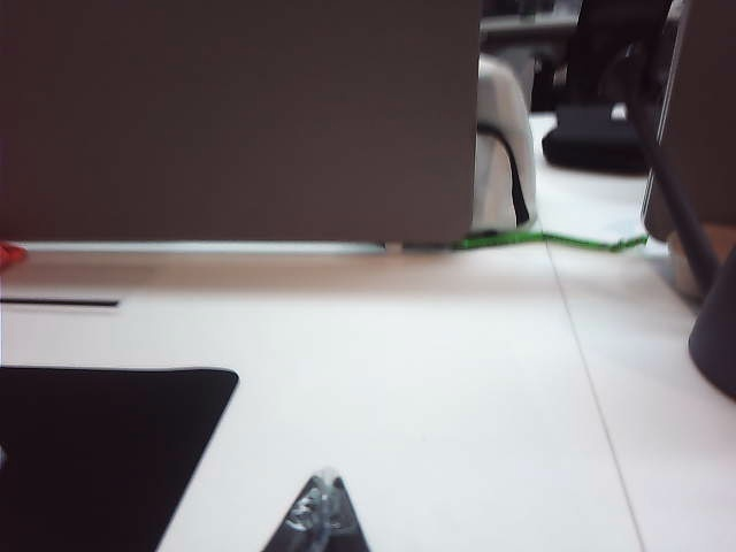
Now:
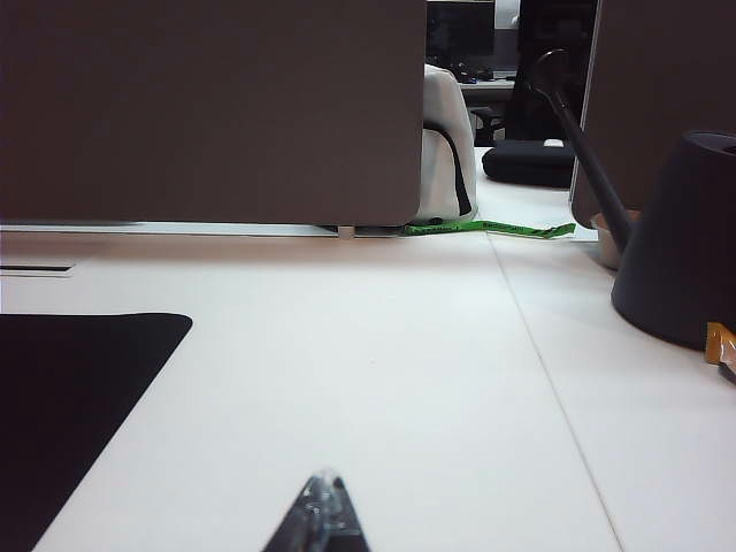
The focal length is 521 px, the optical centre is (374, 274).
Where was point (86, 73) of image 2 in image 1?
[121, 96]
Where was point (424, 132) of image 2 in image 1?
[478, 139]
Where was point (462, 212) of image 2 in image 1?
[520, 221]
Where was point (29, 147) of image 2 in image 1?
[71, 172]
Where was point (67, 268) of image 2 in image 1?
[115, 302]
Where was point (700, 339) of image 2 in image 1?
out of view
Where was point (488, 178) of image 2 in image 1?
[549, 164]
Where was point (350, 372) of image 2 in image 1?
[398, 451]
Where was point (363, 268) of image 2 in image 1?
[412, 299]
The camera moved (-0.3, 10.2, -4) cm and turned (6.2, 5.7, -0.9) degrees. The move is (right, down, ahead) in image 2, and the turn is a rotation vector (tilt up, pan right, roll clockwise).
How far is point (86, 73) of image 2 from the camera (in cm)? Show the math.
Same point in image 1: (121, 96)
Lens distortion: small
Without the rotation = (121, 96) rotated by (-6.2, -5.7, 0.9) degrees = (65, 145)
Parallax in y = 145 - 73 = 72 px
Pixels from centre = 145 - 274 = -129 px
Depth = (focal length * move down - pixels from centre * move ahead) / parallax = (521 * 10.2 - (-129) * (-4)) / 72 = (5314.2 - 516) / 72 = 4798.2 / 72 = 66.6 cm
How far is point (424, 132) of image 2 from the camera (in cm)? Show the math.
Same point in image 1: (478, 139)
Lens distortion: small
Without the rotation = (478, 139) rotated by (-6.2, -5.7, 0.9) degrees = (425, 200)
Parallax in y = 200 - 132 = 68 px
Pixels from centre = 200 - 274 = -74 px
Depth = (focal length * move down - pixels from centre * move ahead) / parallax = (521 * 10.2 - (-74) * (-4)) / 68 = (5314.2 - 296) / 68 = 5018.2 / 68 = 73.8 cm
